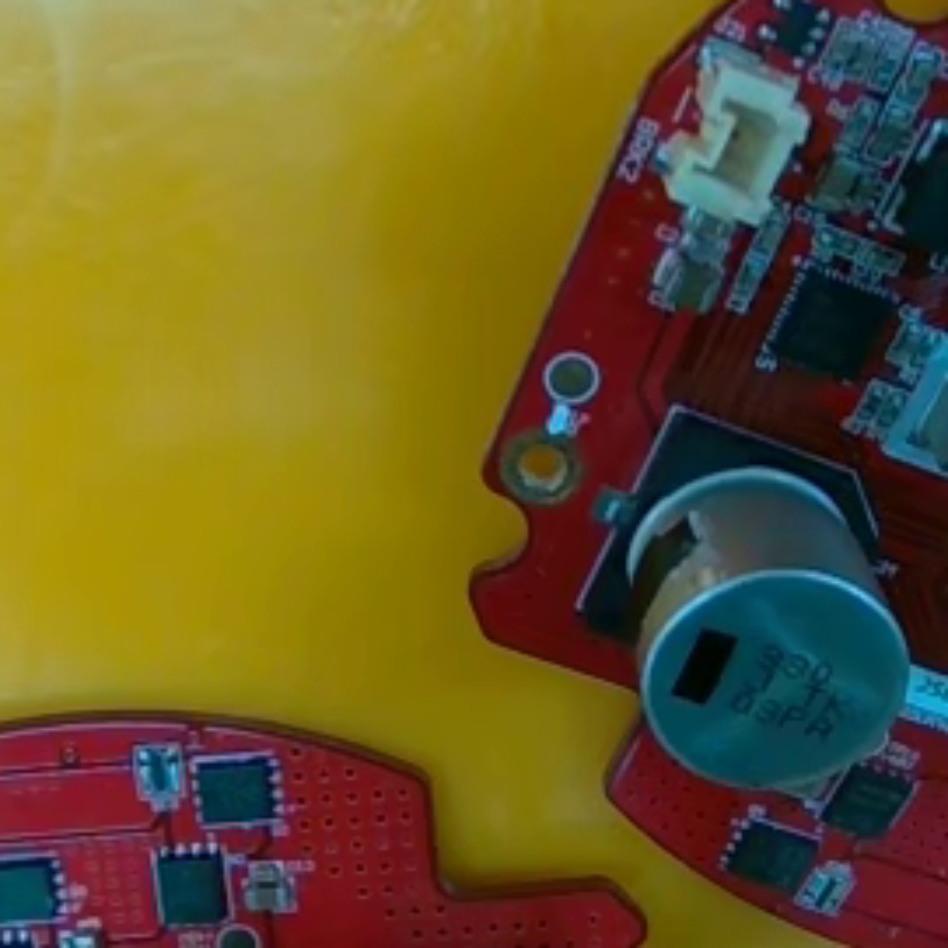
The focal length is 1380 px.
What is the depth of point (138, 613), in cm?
10.6
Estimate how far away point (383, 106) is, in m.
0.094
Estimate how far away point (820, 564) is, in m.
0.081
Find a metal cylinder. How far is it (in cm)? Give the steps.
Pixel: (757, 627)
Edges: (685, 486), (820, 774)
Apparent span = √((820 - 685)² + (774 - 486)²) = 318 px
Real span ≈ 2.0 cm
Distance = focal length · real span / apparent span = 1380 · 2.0 / 318 = 8.7 cm
